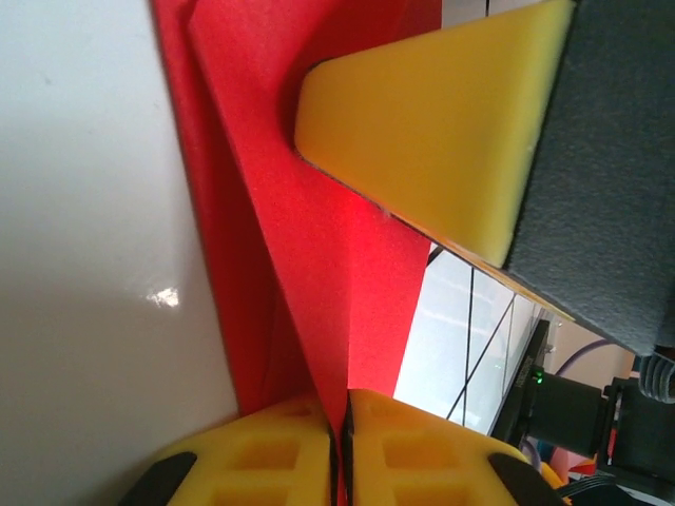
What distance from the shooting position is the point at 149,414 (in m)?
0.063

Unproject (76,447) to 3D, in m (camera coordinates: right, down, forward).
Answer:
(-0.034, 0.026, 0.055)

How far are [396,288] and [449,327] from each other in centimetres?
7.7

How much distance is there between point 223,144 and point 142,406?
41 mm

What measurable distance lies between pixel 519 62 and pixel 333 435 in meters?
0.064

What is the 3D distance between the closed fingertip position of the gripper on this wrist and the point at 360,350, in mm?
17

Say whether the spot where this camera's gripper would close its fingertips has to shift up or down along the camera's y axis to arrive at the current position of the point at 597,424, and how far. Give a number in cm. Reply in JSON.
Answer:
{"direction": "down", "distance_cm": 10.9}

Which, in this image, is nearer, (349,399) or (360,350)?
(349,399)

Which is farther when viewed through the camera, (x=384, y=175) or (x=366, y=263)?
(x=366, y=263)

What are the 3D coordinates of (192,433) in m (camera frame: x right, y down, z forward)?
(-0.025, 0.031, 0.072)

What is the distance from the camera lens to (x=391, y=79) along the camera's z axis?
0.061 m

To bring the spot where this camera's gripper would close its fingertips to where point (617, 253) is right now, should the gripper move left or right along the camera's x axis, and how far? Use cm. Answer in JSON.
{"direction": "right", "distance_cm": 3.9}

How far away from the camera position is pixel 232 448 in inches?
2.66

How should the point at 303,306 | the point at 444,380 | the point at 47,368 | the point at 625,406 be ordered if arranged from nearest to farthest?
the point at 47,368
the point at 303,306
the point at 444,380
the point at 625,406

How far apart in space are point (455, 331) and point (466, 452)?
13.1cm

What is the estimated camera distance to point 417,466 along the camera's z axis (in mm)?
69

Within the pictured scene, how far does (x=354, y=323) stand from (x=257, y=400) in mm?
32

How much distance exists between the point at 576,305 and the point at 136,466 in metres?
0.071

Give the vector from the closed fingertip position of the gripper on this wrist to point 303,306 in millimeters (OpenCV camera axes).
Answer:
(-8, -24, -14)

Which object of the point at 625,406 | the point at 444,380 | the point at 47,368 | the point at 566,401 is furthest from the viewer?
the point at 566,401

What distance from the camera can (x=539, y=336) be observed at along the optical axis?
0.435 metres

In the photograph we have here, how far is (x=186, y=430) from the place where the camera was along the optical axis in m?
0.070

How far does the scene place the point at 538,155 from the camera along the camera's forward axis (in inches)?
2.14

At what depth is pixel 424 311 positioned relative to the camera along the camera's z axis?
15.3cm

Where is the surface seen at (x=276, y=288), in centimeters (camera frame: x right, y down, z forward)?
(-1.1, 0.6, 7.8)

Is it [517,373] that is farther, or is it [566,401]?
[517,373]

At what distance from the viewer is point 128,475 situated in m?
0.063
